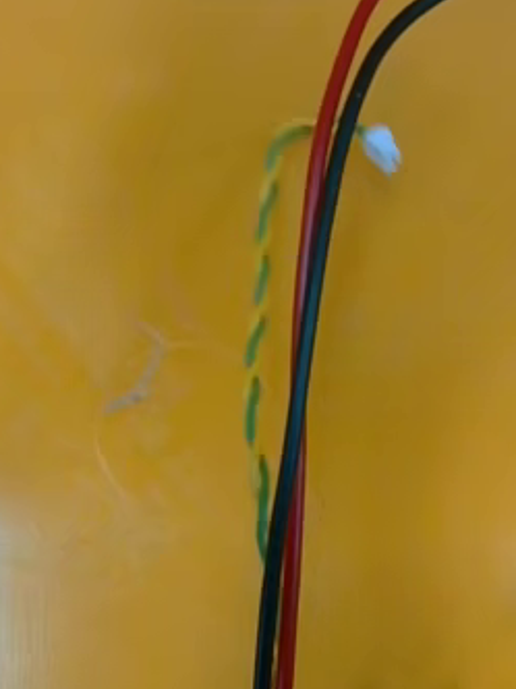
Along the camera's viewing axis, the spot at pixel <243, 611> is 15 cm out.
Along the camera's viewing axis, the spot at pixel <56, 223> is 13 cm out.
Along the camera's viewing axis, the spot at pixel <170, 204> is 13 cm out.
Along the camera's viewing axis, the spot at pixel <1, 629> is 15 cm out.
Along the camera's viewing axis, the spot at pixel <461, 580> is 16 cm out.
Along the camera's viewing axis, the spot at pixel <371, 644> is 16 cm out.
